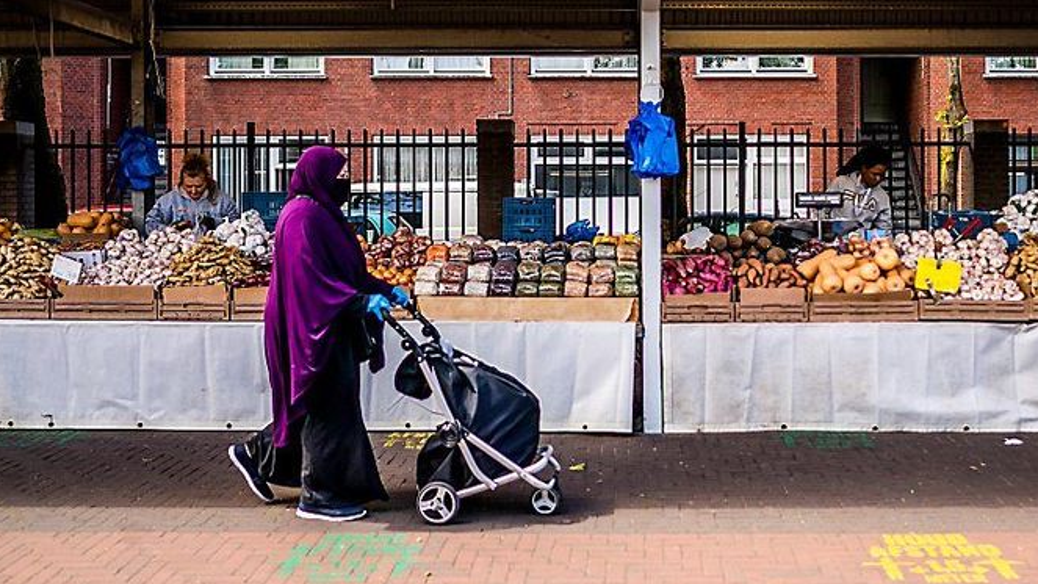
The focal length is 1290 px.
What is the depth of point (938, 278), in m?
8.078
